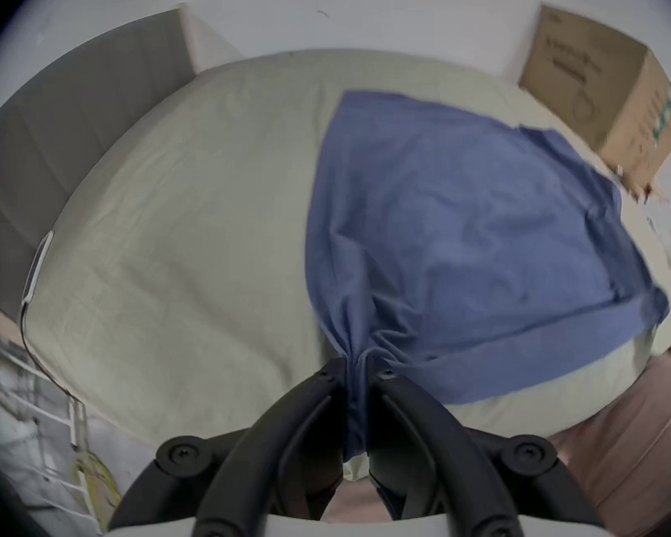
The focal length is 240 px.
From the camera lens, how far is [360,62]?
0.52 meters

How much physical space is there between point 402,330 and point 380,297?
1.12 inches

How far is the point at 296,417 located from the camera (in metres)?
0.07

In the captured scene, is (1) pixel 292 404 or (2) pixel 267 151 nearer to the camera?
(1) pixel 292 404

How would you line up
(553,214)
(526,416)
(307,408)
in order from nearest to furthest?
(307,408) → (526,416) → (553,214)

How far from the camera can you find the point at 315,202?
217mm

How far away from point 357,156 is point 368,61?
0.56 metres

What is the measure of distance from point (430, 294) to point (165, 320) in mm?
214

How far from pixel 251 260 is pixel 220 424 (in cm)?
12.8

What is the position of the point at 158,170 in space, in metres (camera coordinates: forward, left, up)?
(0.278, 0.277, 0.147)

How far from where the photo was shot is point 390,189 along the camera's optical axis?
9.04 inches

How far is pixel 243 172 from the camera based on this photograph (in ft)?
0.82

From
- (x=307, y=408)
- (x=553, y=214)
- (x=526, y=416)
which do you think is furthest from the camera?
(x=553, y=214)

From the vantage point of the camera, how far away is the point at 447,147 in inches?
10.85

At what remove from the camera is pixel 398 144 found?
275mm

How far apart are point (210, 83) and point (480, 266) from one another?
0.86 meters

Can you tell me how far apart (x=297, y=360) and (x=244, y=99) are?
0.50 meters

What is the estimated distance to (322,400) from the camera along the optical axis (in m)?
0.07

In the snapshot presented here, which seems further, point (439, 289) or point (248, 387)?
point (439, 289)

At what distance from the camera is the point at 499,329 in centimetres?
14.9

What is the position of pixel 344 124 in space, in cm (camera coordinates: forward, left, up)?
(29.9, -1.0, 20.8)

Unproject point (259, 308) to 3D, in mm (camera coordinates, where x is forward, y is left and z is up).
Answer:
(168, 56, -30)

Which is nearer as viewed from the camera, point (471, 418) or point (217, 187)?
point (471, 418)
